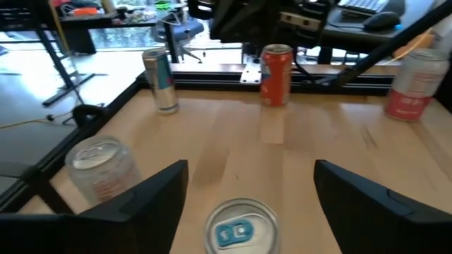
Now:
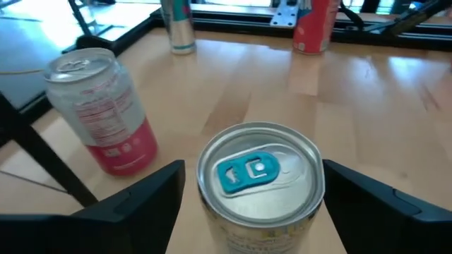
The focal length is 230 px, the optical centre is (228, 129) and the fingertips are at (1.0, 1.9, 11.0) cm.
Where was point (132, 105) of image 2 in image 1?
[134, 175]
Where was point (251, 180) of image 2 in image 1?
[235, 239]
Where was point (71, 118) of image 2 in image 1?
[89, 192]
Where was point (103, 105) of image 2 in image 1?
[114, 181]
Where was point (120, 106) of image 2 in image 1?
[126, 179]
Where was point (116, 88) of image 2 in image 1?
[124, 166]
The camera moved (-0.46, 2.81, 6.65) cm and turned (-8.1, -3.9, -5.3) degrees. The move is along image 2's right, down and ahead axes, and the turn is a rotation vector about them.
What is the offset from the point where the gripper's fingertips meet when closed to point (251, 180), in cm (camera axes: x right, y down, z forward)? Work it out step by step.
Same point in image 1: (235, 239)
Lens distortion: small, but there's too little parallax to triangulate reliably
Depth by eye ≈ 9.2 cm
Right of the camera = (x - centre x) * depth / focal length = (251 - 228) * 9.2 / 230 = 0.9 cm
Down from the camera = (y - centre y) * depth / focal length = (180 - 129) * 9.2 / 230 = 2.0 cm
Offset = (right, down, depth) - fingertips = (0.9, 2.0, 9.2) - (1.0, 1.9, 11.0) = (-0.1, 0.1, -1.8) cm
Between the fingers? yes
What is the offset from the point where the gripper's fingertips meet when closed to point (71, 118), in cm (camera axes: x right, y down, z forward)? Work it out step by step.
Same point in image 1: (89, 192)
Lens distortion: small
Corrected for the turn = (89, 192) rotated by (8.1, 3.9, 5.3) degrees = (109, 145)
Parallax in x = 109 - 71 = 38 px
Pixels from centre = 109 - 228 = -119 px
Depth = (focal length * move right - pixels from centre * move ahead) / parallax = (230 * (-0.46) - (-119) * 6.65) / 38 = (-105.8 - (-791.35)) / 38 = 685.55 / 38 = 18.0 cm
Right of the camera = (x - centre x) * depth / focal length = (71 - 228) * 18.0 / 230 = -12.3 cm
Down from the camera = (y - centre y) * depth / focal length = (118 - 129) * 18.0 / 230 = -0.9 cm
Offset = (right, down, depth) - fingertips = (-12.3, -0.9, 18.0) - (1.0, 1.9, 11.0) = (-13.3, -2.8, 7.0) cm
Between the fingers? no
